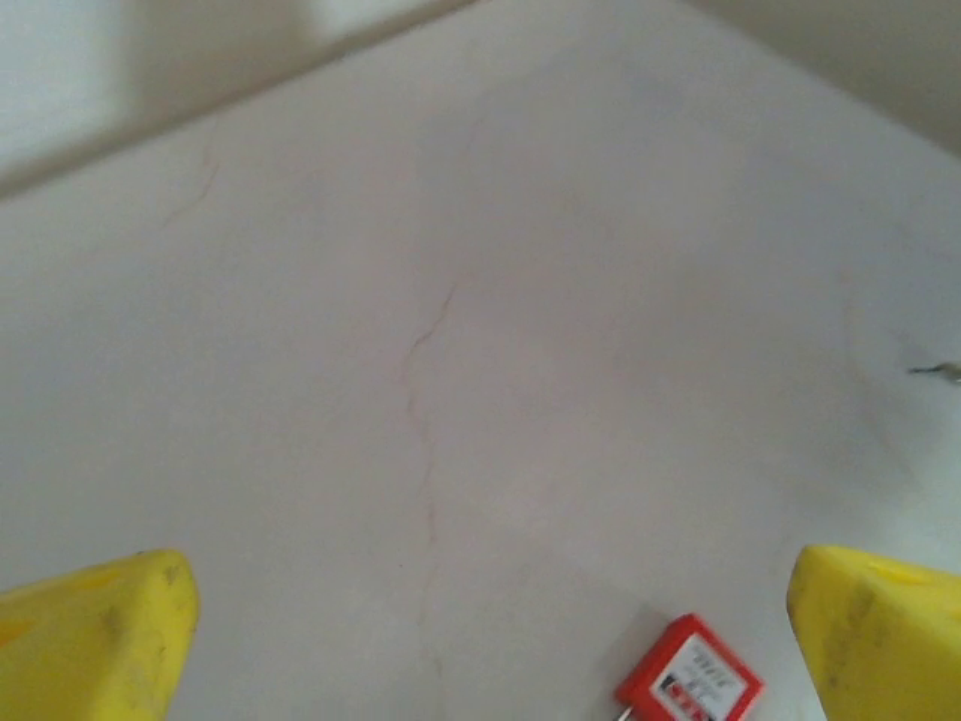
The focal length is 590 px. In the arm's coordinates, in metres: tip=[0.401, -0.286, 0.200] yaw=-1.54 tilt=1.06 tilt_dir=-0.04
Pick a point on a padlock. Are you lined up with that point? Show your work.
Padlock: at (689, 673)
Where the gripper would land, going straight down: (440, 691)
Offset right in the image ≈ 0.099 m
Offset up in the image ≈ 0.005 m
Image right, in the arm's axes = (cos(yaw), sin(yaw)) = (cos(-1.54), sin(-1.54)) = (0.031, -1.000)
Image up, in the arm's axes = (-sin(yaw), cos(yaw)) = (1.000, 0.031)
Move = offset right × image right + offset up × image up = 0.099 × (0.031, -1.000) + 0.005 × (1.000, 0.031) = (0.008, -0.099) m
Target = tip + move = (0.401, -0.286) + (0.008, -0.099) = (0.409, -0.385) m
Length of the move = √(0.008² + (-0.099)²) = 0.099 m
Lined up (within 0.02 m)? 0.099 ≥ 0.02, so no
